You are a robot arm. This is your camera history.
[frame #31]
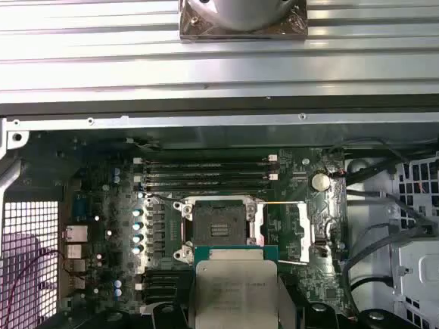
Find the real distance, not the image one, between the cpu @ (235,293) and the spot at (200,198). 185 mm
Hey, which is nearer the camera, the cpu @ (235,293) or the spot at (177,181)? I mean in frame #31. the cpu @ (235,293)
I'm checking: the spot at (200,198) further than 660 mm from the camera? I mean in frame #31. no
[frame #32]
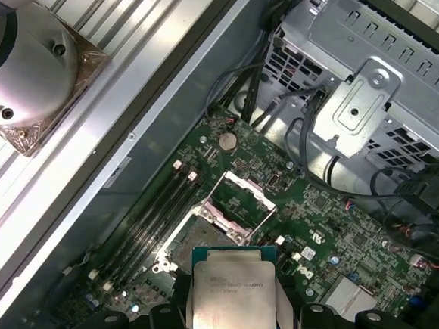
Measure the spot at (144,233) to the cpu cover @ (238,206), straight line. 109 mm
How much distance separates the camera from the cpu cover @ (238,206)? 332 mm
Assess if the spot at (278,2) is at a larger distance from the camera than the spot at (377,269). no
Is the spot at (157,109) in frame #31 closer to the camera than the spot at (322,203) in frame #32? yes
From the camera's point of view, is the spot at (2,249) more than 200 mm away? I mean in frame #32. yes
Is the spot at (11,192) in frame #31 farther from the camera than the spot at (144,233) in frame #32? no
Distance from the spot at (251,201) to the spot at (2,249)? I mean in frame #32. 296 mm
